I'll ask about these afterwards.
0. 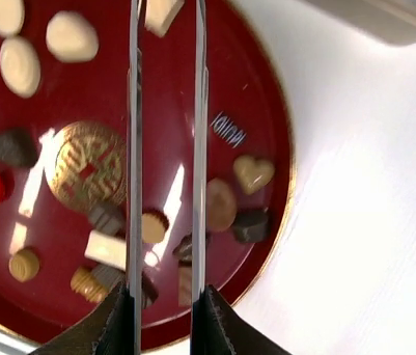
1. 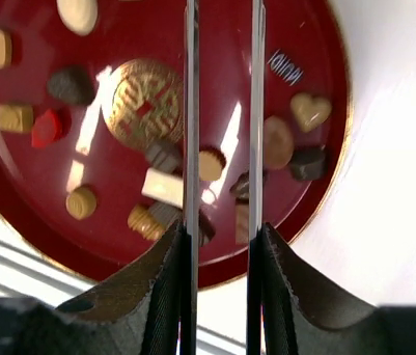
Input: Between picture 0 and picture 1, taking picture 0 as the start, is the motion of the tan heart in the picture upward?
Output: Yes
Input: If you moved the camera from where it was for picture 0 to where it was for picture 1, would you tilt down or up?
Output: Down
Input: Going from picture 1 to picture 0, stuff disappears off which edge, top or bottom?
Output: Bottom
